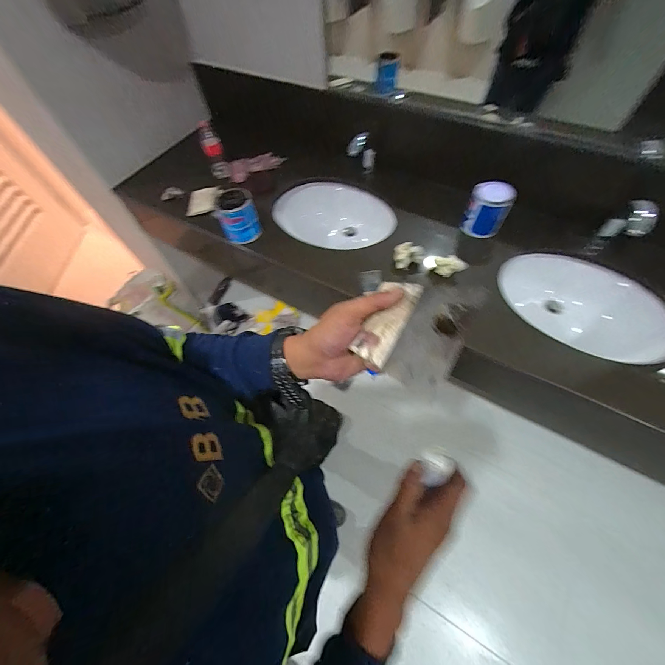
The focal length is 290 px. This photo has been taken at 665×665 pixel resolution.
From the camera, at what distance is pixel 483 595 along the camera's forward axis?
3.916ft

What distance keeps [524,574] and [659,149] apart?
5.095 feet

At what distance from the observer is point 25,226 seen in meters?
1.88

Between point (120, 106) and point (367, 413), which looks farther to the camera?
point (367, 413)

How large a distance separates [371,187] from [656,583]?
188.0cm

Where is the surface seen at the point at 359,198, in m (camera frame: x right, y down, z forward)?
(0.112, -0.550, 1.198)

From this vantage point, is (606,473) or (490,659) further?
(606,473)

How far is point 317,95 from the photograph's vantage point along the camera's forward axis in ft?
3.69

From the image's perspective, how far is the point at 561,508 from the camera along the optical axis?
1.30m

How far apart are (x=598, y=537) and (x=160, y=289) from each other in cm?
217.7

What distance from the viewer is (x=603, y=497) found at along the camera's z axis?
50.27 inches

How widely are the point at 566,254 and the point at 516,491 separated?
3.568 feet

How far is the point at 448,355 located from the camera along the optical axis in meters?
0.26

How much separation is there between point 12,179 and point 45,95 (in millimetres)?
1088

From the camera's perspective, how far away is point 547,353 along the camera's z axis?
76.7cm

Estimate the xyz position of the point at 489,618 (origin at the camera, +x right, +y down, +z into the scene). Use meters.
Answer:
(0.609, 1.110, 1.137)

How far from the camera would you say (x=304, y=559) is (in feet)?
0.97

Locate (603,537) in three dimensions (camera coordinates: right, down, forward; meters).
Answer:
(1.129, 0.855, 1.224)

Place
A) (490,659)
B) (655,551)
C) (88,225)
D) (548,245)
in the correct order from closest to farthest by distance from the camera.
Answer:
1. (548,245)
2. (490,659)
3. (655,551)
4. (88,225)

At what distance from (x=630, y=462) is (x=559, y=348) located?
101.2 cm

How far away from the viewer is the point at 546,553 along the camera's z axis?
48.07 inches

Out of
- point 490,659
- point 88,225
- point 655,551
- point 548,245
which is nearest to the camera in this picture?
point 548,245

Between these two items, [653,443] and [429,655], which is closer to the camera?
[429,655]
